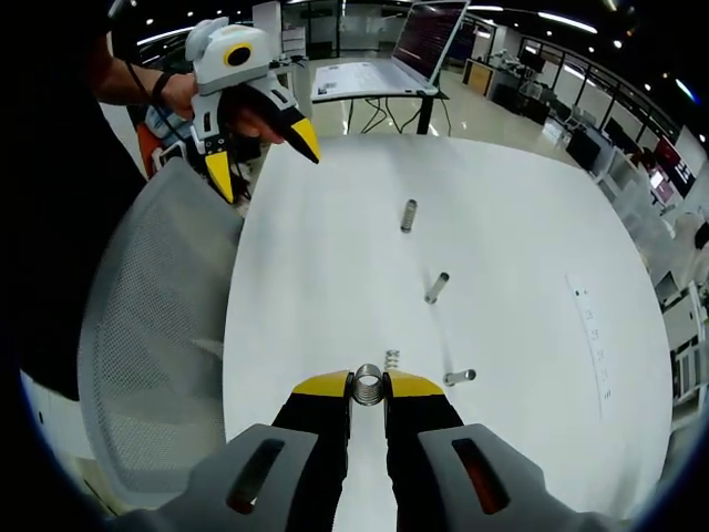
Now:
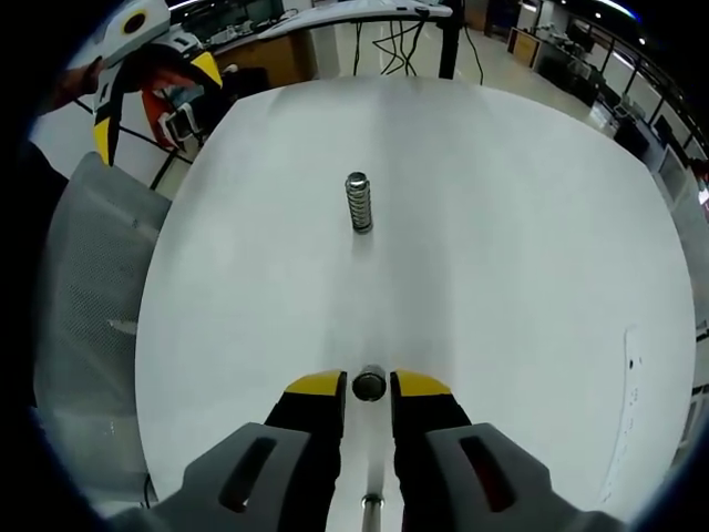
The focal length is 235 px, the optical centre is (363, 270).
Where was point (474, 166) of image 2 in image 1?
[454, 195]
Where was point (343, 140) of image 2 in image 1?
[377, 182]
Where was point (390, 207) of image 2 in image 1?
[416, 220]
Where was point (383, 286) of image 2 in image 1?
[423, 256]
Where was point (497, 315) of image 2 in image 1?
[481, 266]
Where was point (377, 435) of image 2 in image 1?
[440, 330]
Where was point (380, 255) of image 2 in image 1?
[417, 243]
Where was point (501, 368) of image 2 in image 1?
[490, 290]
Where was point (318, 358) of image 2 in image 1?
[400, 294]
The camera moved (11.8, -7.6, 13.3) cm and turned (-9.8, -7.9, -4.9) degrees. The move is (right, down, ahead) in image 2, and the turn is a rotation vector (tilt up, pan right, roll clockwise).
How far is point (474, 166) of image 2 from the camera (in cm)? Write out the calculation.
Match in image 1: (454, 195)
Lens distortion: too large to triangulate
Estimated depth: about 21.2 cm
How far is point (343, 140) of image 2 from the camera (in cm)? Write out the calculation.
Match in image 1: (377, 182)
Lens distortion: too large to triangulate
Estimated depth: about 23.5 cm
